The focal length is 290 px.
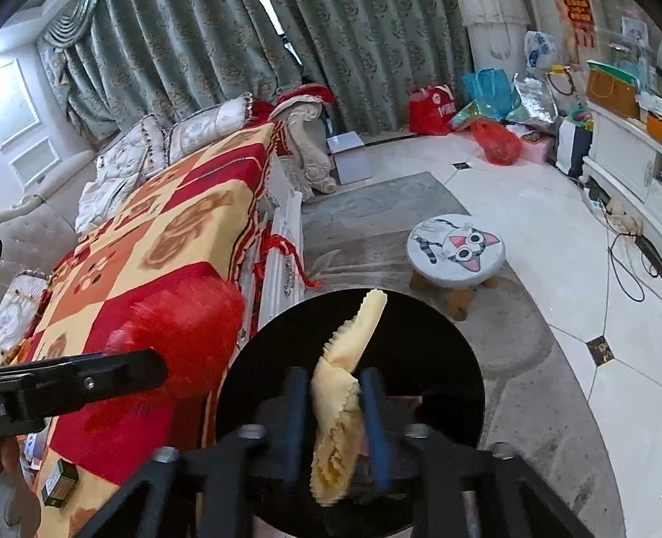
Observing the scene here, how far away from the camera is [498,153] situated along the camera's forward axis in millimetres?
1273

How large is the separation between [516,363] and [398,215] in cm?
73.5

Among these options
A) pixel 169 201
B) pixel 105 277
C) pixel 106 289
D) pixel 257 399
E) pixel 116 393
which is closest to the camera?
pixel 116 393

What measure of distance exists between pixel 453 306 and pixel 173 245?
0.68 metres

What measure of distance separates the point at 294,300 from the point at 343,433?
0.62 meters

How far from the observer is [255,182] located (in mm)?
598

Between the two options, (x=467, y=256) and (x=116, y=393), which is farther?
(x=467, y=256)

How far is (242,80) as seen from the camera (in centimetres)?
149.3

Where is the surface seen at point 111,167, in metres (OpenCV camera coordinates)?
(-1.580, -0.806, 1.548)

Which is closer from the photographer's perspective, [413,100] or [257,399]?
[257,399]

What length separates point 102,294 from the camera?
395 mm

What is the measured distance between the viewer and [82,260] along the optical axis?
2.073 feet

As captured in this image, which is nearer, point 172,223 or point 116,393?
point 116,393

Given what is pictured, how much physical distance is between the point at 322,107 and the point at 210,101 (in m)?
0.91

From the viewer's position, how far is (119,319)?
0.32 meters

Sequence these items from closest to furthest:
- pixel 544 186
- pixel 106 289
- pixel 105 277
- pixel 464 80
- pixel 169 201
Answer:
pixel 106 289, pixel 105 277, pixel 169 201, pixel 544 186, pixel 464 80

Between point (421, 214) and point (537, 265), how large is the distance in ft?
1.64

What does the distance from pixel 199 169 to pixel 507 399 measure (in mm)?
1011

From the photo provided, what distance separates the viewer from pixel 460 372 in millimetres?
184

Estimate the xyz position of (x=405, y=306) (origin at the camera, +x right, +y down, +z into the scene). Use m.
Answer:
(0.061, 0.030, 0.228)

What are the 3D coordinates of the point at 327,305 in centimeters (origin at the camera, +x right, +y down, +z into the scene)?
(-0.3, 3.3, 25.4)

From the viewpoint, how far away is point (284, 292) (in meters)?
0.64

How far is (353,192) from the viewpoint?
4.493ft
